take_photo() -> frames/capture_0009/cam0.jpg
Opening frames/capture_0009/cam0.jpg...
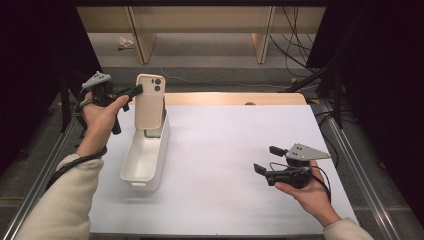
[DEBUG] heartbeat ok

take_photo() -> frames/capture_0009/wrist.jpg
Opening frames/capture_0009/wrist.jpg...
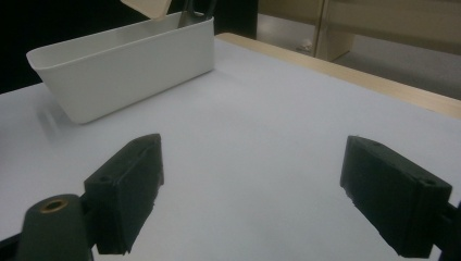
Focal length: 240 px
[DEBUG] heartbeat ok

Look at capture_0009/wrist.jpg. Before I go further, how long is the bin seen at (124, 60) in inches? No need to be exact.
About 10 in.
